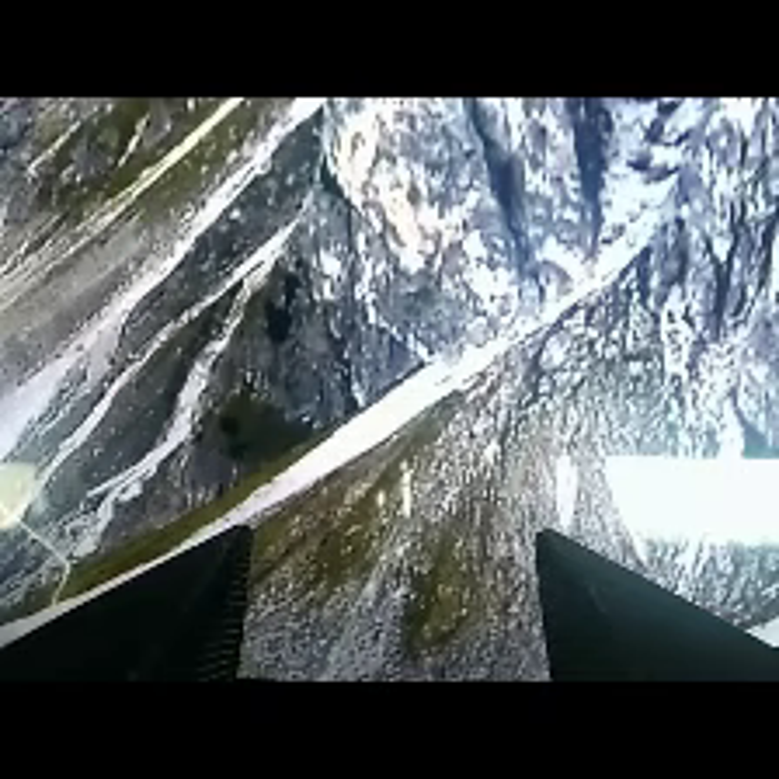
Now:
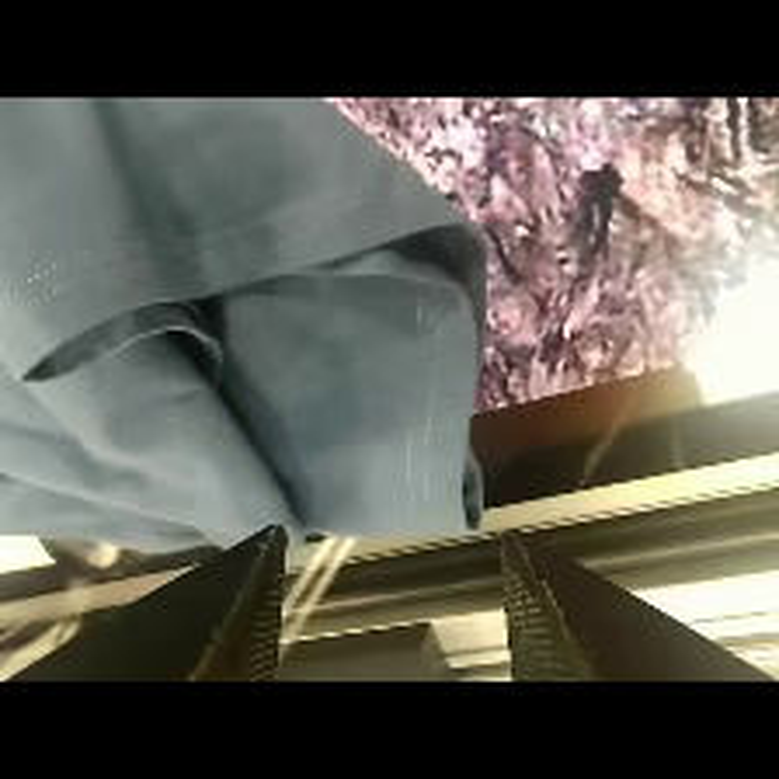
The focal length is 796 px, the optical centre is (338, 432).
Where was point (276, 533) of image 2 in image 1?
on the gripper
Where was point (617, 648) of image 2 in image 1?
on the gripper
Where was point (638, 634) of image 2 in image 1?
on the gripper
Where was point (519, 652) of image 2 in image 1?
on the gripper
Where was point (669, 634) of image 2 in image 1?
on the gripper
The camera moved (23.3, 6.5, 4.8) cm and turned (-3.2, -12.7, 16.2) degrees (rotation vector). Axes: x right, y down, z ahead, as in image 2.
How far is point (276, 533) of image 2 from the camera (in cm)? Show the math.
Match in image 1: it moves with the camera, so can't triangulate
Depth ~ 15.8 cm
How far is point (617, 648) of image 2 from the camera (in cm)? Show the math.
Match in image 1: it moves with the camera, so can't triangulate
Depth ~ 11.3 cm
